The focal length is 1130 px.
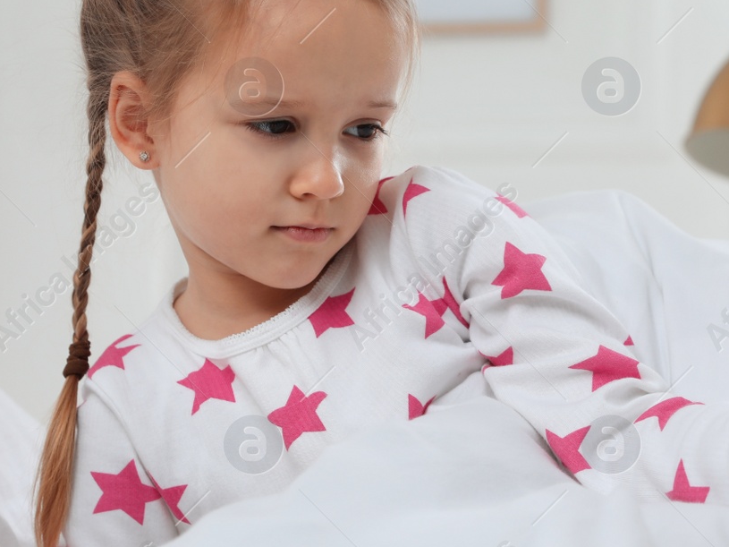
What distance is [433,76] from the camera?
5.96 ft

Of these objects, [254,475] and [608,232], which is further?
[608,232]

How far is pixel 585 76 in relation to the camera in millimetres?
1772

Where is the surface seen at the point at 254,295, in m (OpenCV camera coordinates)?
(-0.08, 0.02, 0.88)

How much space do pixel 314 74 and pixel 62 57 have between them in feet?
3.84

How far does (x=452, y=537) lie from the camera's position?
0.51 meters

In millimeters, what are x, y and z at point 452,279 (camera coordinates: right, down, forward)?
(63, 4, 805)

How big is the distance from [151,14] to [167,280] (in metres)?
0.97

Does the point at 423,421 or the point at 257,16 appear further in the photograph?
the point at 257,16

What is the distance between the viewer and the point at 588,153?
1.79 meters

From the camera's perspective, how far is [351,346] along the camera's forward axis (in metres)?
0.82

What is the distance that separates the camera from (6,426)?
91 cm

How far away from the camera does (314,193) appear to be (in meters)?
0.75

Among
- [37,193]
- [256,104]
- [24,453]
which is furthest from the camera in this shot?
[37,193]

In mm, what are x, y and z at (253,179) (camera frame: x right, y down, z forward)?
(-74, -63, 766)

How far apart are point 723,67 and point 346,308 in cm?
78

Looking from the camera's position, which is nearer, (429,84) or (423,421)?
(423,421)

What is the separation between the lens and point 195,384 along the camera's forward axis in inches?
33.2

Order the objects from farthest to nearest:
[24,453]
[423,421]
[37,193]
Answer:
[37,193]
[24,453]
[423,421]

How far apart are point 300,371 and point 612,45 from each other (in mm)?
1159

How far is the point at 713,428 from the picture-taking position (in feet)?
2.03

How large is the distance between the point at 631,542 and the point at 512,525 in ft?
0.17

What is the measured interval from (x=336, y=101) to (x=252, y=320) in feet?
0.67
